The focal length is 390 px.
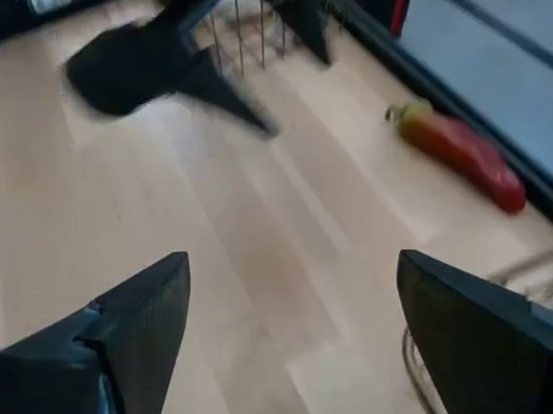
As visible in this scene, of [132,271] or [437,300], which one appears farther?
[132,271]

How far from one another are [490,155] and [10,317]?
0.412 m

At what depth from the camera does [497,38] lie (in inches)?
66.62

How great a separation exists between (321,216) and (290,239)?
0.034 meters

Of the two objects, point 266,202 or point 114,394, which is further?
point 266,202

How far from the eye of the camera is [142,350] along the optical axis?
0.238 ft

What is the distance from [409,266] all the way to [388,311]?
0.209 meters

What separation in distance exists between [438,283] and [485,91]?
1703 millimetres

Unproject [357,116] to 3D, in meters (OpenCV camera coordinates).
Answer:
(0.079, -0.089, 0.395)

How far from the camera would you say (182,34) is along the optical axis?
0.186 metres

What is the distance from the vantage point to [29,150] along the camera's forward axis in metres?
0.400

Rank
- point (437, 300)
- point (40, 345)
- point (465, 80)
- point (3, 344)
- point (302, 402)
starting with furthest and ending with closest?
point (465, 80)
point (3, 344)
point (302, 402)
point (437, 300)
point (40, 345)

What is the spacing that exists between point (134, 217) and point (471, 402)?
319mm

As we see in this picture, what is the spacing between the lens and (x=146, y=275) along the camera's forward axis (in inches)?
3.44

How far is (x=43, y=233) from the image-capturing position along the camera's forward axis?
34.6 centimetres

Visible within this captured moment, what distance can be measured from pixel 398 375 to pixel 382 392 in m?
0.016

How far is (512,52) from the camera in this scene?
1.642 m

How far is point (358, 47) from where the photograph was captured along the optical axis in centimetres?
44.8

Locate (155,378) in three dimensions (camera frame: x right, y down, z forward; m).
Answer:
(-0.025, 0.036, 0.080)

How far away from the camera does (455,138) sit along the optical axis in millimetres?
339

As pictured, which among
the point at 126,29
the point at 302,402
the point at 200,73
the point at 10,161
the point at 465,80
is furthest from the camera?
the point at 465,80

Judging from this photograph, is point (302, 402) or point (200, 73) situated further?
point (302, 402)

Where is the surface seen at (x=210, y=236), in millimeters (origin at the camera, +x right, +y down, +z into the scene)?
(-57, 25, 334)
